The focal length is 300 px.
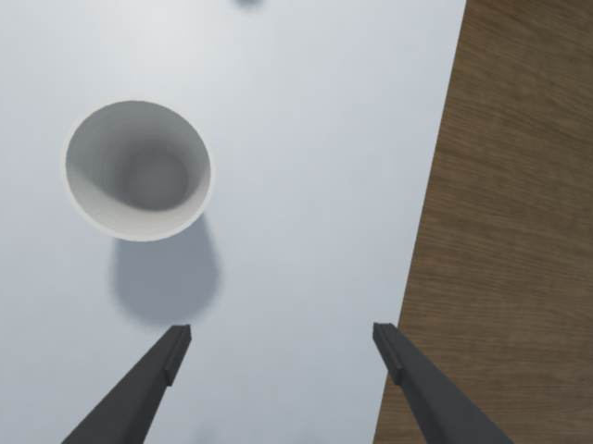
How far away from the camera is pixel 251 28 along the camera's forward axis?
29.6 centimetres

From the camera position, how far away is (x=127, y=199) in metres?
0.25

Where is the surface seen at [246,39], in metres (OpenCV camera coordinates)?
(-0.052, -0.179, 0.295)

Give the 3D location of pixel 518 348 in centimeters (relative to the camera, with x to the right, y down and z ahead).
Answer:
(97.9, 56.9, 145.9)

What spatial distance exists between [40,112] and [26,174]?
5.4 centimetres

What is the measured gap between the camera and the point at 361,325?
0.37 meters

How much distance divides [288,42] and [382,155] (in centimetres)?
15.9

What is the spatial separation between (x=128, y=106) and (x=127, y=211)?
82 mm

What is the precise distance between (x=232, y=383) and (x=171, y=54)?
0.34 meters

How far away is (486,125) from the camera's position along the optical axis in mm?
1288

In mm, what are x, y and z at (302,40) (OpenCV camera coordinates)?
(4, -187, 315)

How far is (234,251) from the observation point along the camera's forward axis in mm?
308

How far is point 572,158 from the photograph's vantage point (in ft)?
4.84

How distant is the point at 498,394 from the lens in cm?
143.9

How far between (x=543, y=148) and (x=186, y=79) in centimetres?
162.1

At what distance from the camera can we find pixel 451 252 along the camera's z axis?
128.0 cm

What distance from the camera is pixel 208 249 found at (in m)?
0.30

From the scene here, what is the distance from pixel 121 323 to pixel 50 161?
0.522 ft
